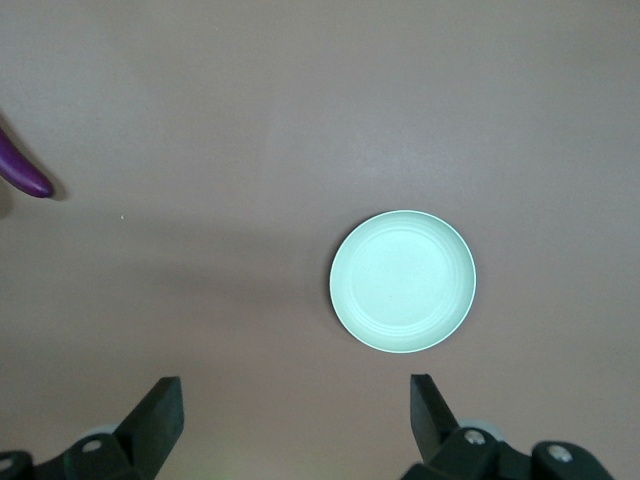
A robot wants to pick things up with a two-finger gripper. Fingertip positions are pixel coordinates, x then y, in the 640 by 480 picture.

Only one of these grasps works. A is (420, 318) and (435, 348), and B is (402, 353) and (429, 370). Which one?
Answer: A

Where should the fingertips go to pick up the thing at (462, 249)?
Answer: [[396, 355], [397, 324]]

